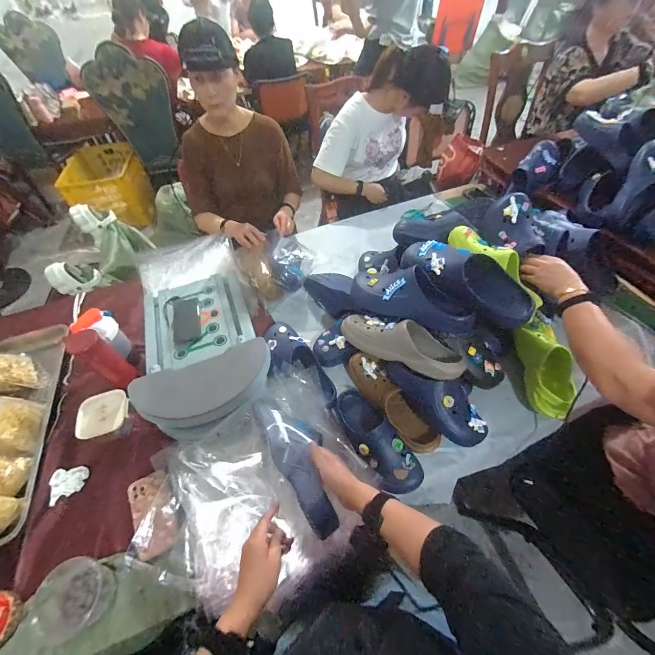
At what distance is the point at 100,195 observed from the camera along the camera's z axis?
2056 mm

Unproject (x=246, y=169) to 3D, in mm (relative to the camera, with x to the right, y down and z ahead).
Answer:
(-307, -596, 1186)

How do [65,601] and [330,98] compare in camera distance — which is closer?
[65,601]

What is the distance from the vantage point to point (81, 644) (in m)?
0.559

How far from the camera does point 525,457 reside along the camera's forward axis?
40.02 inches

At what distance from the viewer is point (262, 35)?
1.906 metres

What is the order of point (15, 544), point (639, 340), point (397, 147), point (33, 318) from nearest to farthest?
point (15, 544) < point (639, 340) < point (33, 318) < point (397, 147)

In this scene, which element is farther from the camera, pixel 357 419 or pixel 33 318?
pixel 33 318

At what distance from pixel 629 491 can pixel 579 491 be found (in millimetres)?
167

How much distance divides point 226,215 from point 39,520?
42.00 inches

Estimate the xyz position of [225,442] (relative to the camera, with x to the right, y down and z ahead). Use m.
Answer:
(-0.232, 0.261, 0.712)

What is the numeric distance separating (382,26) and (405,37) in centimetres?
13.9

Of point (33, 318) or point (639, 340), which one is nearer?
point (639, 340)

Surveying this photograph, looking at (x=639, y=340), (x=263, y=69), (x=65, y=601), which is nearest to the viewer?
(x=65, y=601)

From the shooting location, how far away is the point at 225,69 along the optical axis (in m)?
0.905

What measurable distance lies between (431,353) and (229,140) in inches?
40.65

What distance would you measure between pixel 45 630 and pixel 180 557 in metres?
0.264

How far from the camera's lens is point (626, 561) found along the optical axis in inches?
28.70

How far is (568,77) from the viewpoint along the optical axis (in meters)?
1.212

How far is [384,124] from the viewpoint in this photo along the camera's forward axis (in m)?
1.162

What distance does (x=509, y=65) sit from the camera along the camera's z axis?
153.4 cm

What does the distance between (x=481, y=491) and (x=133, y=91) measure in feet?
7.972

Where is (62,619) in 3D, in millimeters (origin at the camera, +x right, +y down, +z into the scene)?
(-477, 526, 566)
